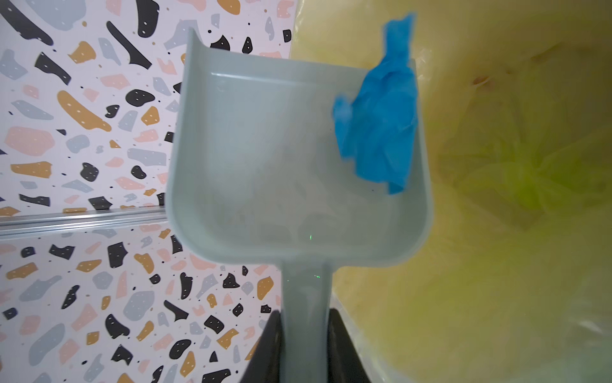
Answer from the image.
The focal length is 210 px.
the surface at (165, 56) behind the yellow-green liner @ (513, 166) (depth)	11 centimetres
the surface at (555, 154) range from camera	21 centimetres
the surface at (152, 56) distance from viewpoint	34 centimetres
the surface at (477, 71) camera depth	24 centimetres
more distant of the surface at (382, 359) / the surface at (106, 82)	the surface at (106, 82)
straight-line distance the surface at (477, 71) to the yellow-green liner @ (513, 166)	11 centimetres
